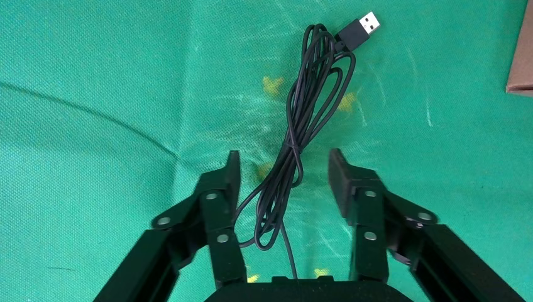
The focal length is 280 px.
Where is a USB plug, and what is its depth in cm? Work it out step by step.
Position in the image: (352, 36)
Edges: (336, 48), (376, 18)
Size in pixels = √((376 - 336)² + (48 - 18)²) = 50 px
Actual size ≈ 3.4 cm
Distance = focal length · actual size / size in pixels = 280 · 3.4 / 50 = 19.0 cm
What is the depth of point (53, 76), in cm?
15.3
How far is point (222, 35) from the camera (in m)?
0.167
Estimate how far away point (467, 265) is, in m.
0.080
